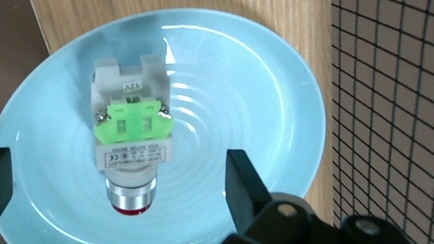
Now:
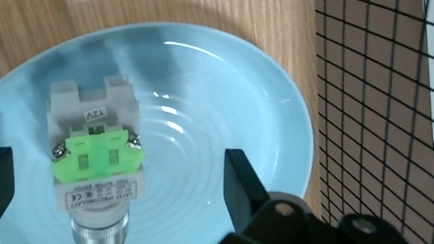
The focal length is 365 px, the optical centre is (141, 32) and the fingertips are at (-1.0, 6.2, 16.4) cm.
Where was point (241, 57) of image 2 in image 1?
[262, 44]
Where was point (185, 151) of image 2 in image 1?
[207, 127]
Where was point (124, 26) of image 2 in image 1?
[158, 11]
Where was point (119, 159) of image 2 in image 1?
[151, 125]
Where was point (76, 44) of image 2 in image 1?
[116, 26]
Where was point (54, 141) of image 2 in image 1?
[97, 108]
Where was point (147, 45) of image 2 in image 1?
[178, 29]
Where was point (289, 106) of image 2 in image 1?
[304, 90]
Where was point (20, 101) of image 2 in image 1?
[66, 75]
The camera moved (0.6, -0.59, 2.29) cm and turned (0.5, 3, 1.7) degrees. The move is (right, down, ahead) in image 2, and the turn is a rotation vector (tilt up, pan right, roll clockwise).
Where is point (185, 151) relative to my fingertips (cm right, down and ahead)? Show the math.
In image 1: (207, 127)
Lens distortion: small
Without the rotation = (207, 127) rotated by (-0.5, -3, -1.7) degrees = (190, 128)
Disparity in y = 128 - 151 = -23 px
Pixels from centre = 128 - 32 = 96 px
Depth = (focal length · move down - pixels from centre · move ahead) / disparity = (365 · (-0.59) - 96 · 2.29) / (-23) = (-215.35 - 219.84) / (-23) = -435.19 / (-23) = 18.9 cm
Right of the camera = (x - centre x) · depth / focal length = (185 - 141) · 18.9 / 365 = 2.3 cm
Down from the camera = (y - centre y) · depth / focal length = (151 - 32) · 18.9 / 365 = 6.2 cm
Offset = (right, down, depth) - fingertips = (2.3, 6.2, 18.9) - (-1.0, 6.2, 16.4) = (3.3, 0.0, 2.5) cm
Is that point where the fingertips would close? no
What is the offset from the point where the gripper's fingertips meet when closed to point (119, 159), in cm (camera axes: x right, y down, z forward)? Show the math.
In image 1: (151, 125)
Lens distortion: small
Without the rotation = (151, 125) rotated by (-0.5, -3, -1.7) degrees = (135, 128)
Disparity in y = 128 - 159 = -31 px
Pixels from centre = 128 - 32 = 96 px
Depth = (focal length · move down - pixels from centre · move ahead) / disparity = (365 · (-0.59) - 96 · 2.29) / (-31) = (-215.35 - 219.84) / (-31) = -435.19 / (-31) = 14.0 cm
Right of the camera = (x - centre x) · depth / focal length = (119 - 141) · 14.0 / 365 = -0.8 cm
Down from the camera = (y - centre y) · depth / focal length = (159 - 32) · 14.0 / 365 = 4.9 cm
Offset = (right, down, depth) - fingertips = (-0.8, 4.9, 14.0) - (-1.0, 6.2, 16.4) = (0.2, -1.3, -2.4) cm
Is that point where the fingertips would close? maybe
